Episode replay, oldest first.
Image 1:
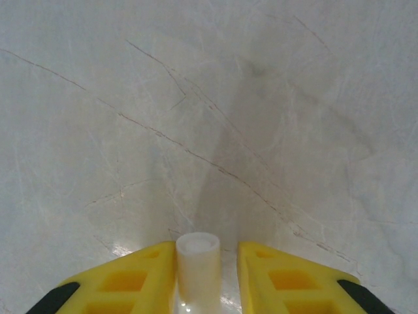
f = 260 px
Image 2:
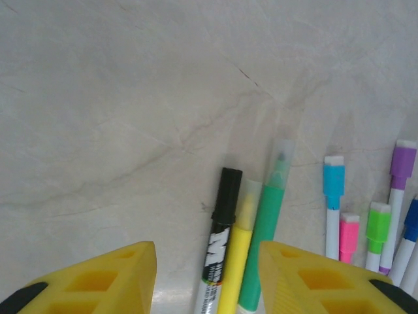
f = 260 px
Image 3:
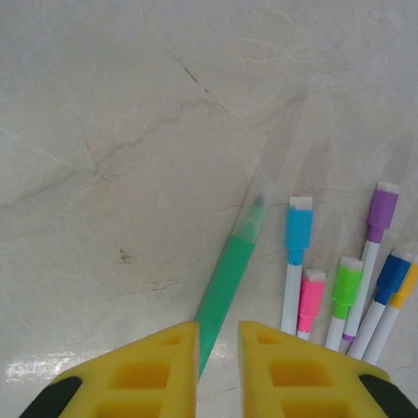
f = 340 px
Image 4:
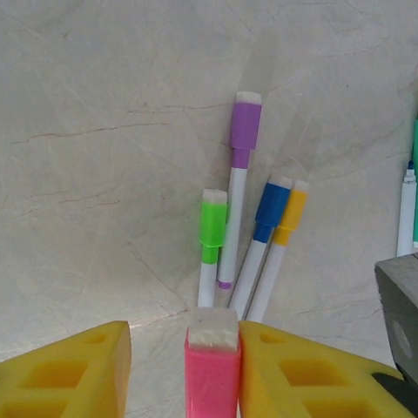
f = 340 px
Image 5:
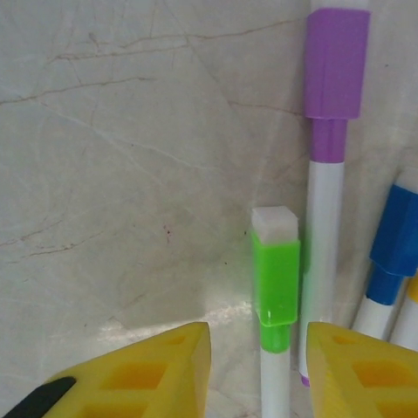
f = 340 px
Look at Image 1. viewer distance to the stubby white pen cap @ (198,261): 0.08 meters
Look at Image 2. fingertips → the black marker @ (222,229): 0.08 meters
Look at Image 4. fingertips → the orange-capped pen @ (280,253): 0.13 meters
